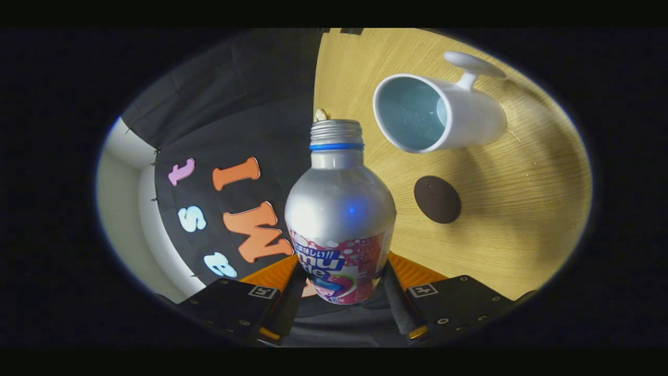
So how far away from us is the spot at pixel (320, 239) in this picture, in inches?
about 3.1 in
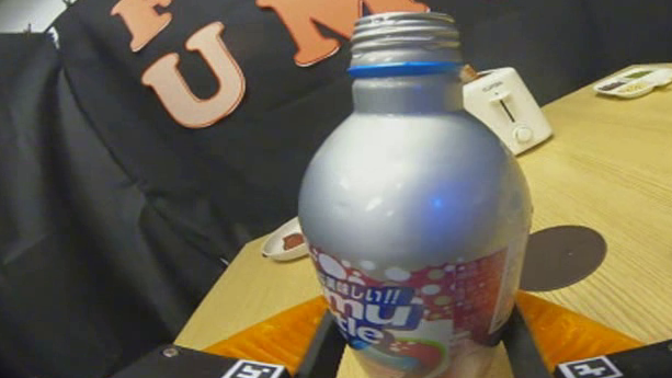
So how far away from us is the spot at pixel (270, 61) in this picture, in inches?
about 28.7 in
